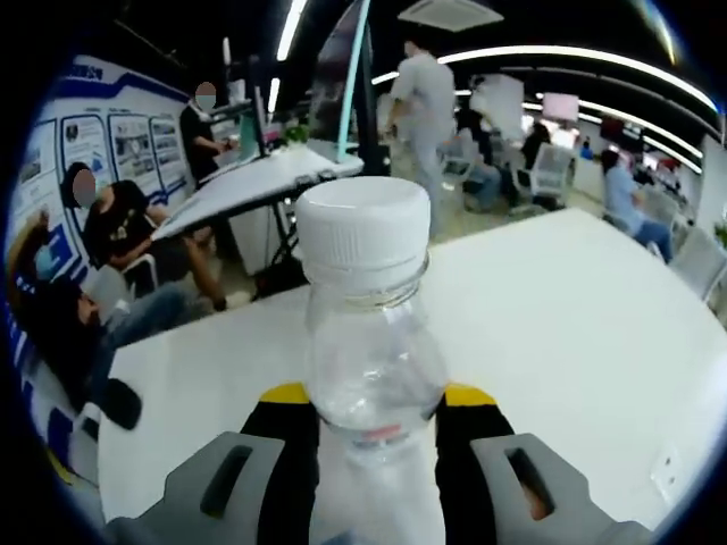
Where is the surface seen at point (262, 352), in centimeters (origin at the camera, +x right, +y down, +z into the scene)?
(-12.0, 8.2, 22.9)

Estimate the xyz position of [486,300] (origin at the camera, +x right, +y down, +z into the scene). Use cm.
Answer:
(13.5, 2.9, 26.9)

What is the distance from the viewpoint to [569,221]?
1.492ft

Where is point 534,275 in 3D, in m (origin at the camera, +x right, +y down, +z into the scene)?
(0.235, -0.002, 0.300)

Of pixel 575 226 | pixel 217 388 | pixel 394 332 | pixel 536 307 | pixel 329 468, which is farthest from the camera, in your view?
pixel 575 226

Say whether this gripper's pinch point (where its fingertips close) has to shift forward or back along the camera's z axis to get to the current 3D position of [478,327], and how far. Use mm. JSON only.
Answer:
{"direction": "forward", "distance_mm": 109}

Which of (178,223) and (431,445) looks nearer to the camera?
(431,445)

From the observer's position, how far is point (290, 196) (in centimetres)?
23.4

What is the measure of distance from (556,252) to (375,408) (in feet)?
1.438

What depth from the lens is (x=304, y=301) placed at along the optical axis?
0.957 ft

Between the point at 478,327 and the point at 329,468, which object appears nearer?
the point at 329,468

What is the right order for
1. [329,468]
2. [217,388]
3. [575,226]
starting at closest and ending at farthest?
1. [329,468]
2. [217,388]
3. [575,226]

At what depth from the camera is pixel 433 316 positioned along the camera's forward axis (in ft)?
0.843

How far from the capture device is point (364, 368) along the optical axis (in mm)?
64

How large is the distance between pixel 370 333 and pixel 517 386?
0.631 ft

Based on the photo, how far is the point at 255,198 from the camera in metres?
0.219

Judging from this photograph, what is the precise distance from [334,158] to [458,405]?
0.824 ft

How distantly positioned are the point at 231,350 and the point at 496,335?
0.293 metres

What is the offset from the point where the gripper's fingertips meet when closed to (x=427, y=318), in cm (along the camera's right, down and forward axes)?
(4.6, -1.0, 12.7)

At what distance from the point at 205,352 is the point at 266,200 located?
0.632 feet

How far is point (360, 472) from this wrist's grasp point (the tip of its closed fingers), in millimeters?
91

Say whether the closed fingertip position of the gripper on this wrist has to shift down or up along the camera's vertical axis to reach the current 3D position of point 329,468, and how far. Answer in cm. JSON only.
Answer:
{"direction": "down", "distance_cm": 8.8}

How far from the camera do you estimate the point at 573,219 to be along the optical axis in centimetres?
47.1

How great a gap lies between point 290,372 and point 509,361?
213 millimetres

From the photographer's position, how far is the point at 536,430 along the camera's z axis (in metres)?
0.135

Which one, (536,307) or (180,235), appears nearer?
(180,235)

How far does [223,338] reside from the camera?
243 millimetres
